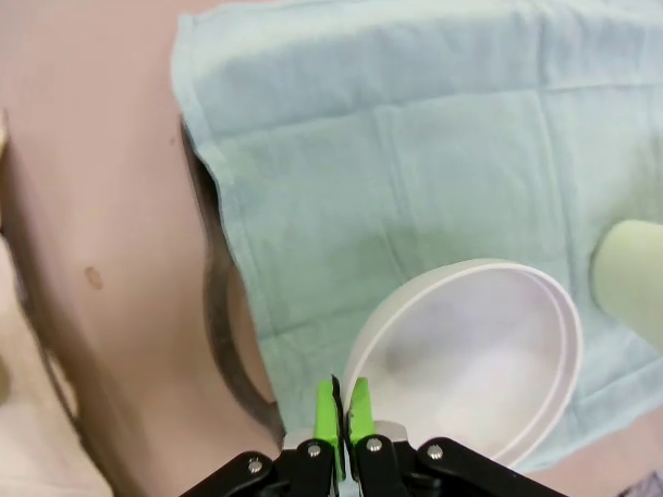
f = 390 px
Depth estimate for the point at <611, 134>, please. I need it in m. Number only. 0.210
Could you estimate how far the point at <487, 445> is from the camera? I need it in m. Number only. 0.163
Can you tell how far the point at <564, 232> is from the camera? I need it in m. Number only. 0.219
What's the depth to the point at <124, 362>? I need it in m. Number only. 0.229
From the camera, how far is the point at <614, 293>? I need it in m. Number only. 0.199
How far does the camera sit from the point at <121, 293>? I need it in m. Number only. 0.221
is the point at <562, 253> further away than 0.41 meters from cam No.
